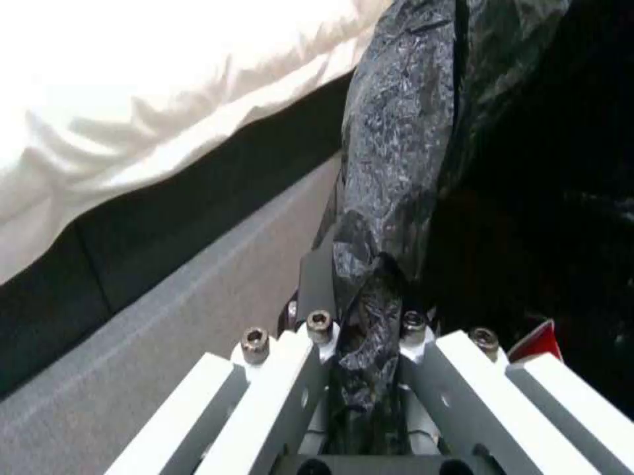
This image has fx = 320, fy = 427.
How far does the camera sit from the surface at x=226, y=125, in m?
0.41 m
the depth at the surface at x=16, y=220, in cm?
26 cm
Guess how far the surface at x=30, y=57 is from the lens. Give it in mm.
248 mm
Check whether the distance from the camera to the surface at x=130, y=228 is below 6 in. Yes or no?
no
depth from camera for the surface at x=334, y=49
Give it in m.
0.53 m
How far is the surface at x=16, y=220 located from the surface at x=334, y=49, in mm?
446 mm
